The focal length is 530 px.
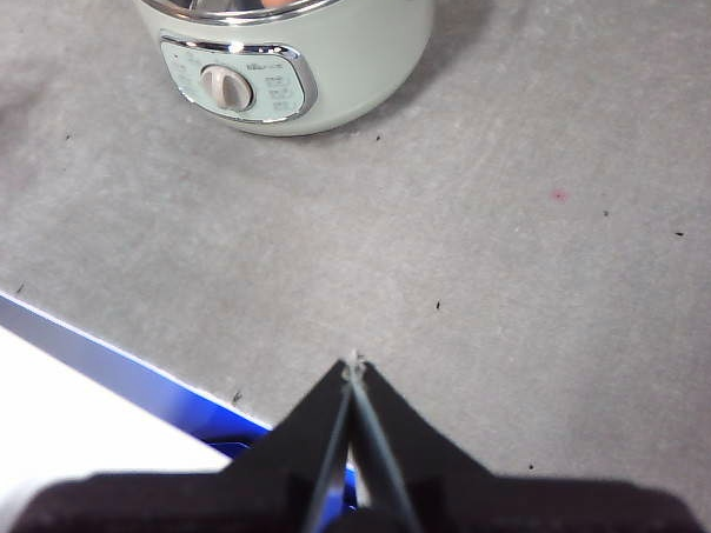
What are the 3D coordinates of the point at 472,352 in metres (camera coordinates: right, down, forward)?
(0.083, 0.061, 0.375)

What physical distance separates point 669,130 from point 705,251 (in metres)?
0.11

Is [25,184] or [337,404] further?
[25,184]

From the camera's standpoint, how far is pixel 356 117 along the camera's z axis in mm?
452

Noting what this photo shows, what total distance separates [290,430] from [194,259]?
366mm

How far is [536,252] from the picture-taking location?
400 mm

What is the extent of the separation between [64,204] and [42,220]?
0.02 m

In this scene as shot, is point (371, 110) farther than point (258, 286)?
Yes

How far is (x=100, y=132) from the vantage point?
1.655 ft

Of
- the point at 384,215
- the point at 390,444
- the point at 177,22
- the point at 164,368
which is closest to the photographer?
the point at 390,444

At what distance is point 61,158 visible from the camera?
1.628 feet

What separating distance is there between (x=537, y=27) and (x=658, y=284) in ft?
0.87

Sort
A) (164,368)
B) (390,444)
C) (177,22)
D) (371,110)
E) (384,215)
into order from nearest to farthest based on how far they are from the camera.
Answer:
(390,444) → (177,22) → (164,368) → (384,215) → (371,110)

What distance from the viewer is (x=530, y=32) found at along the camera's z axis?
490mm

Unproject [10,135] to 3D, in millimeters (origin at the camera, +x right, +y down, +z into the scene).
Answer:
(-333, -126, 515)

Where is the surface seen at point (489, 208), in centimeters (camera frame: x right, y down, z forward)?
(10.6, -4.6, 42.1)

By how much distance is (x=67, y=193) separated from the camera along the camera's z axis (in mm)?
478

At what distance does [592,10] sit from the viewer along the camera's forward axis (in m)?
0.49

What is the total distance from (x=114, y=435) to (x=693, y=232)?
1.449ft

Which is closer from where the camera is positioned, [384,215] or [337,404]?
[337,404]

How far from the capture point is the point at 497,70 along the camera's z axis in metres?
0.48

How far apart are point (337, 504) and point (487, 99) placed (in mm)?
425

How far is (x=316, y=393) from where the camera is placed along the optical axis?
106 millimetres
